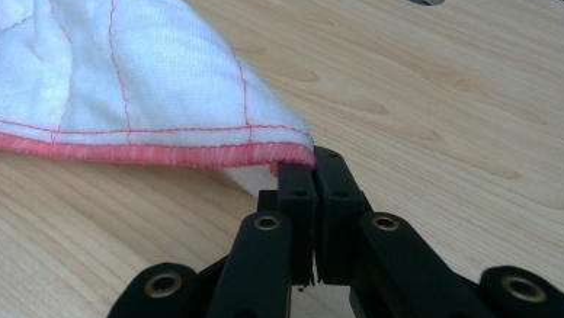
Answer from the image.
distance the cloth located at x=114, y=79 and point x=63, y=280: A straight line from the cloth located at x=114, y=79 to point x=63, y=280 would be 3.4 in long.
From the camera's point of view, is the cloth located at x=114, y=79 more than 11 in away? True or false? False.
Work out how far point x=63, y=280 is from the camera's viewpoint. The camera depth at point x=63, y=280 is 5.0 in.
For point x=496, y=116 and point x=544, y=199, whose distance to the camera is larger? Depth comparison of point x=496, y=116 and point x=544, y=199: the farther is point x=496, y=116.
